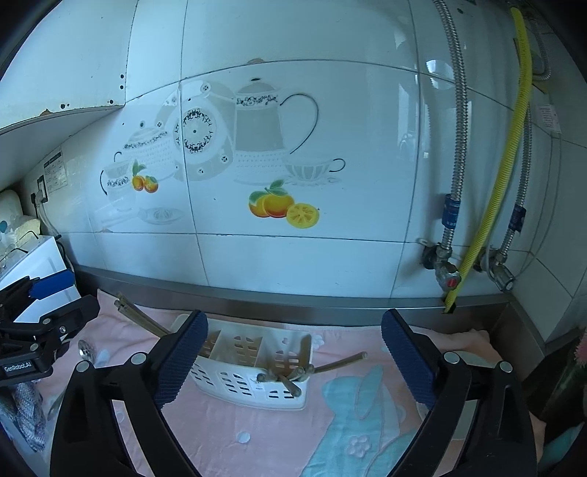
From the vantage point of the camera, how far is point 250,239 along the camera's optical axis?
1.125 feet

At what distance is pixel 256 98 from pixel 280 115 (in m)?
0.04

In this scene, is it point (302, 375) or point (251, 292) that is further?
point (251, 292)

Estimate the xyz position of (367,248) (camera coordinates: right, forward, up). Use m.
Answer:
(0.112, 0.326, 0.001)

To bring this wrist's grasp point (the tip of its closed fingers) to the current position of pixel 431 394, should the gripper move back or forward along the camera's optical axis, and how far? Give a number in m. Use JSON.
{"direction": "back", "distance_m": 0.071}

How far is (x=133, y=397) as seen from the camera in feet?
0.15

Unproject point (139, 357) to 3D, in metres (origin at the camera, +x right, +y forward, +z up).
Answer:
(-0.060, 0.066, -0.042)

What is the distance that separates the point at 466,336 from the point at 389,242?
10.54 inches

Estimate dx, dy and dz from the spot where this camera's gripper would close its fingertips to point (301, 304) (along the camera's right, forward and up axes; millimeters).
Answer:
(13, 238, -54)

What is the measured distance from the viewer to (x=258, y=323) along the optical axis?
384 millimetres

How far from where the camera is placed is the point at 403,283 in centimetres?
34.7

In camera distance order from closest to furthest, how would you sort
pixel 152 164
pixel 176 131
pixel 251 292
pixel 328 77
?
pixel 328 77 → pixel 176 131 → pixel 152 164 → pixel 251 292

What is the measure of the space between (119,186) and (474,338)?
748mm

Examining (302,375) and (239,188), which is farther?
(239,188)

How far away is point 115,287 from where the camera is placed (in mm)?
427

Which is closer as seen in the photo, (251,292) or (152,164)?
(152,164)

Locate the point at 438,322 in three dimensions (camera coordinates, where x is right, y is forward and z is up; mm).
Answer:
(274, 344, -137)

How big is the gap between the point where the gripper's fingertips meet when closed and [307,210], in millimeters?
203

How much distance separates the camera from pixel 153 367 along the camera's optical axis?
6.5 centimetres

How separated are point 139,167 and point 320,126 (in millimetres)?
298

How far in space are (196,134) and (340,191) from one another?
0.718 ft

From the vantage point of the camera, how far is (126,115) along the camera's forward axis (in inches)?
9.98

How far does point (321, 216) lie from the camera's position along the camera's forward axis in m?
0.31

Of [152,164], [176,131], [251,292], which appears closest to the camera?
[176,131]

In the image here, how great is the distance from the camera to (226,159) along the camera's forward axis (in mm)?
286

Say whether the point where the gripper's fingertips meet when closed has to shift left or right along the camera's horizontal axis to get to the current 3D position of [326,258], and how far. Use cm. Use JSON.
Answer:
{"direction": "right", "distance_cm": 5.0}

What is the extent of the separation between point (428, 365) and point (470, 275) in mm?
368
